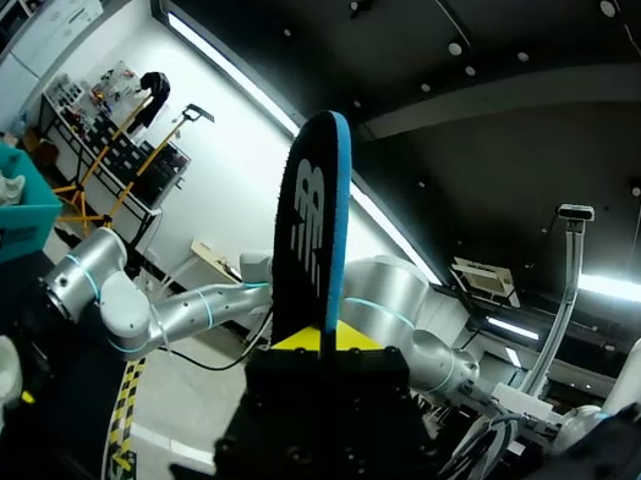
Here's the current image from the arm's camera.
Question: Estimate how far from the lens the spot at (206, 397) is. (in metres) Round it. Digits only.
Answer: 1.5

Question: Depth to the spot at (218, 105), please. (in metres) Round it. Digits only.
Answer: 2.7

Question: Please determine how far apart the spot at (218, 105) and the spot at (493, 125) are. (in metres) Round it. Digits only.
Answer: 3.1

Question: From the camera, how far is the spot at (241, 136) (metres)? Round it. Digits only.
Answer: 2.9

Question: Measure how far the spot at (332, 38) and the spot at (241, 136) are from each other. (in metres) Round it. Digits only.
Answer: 1.6

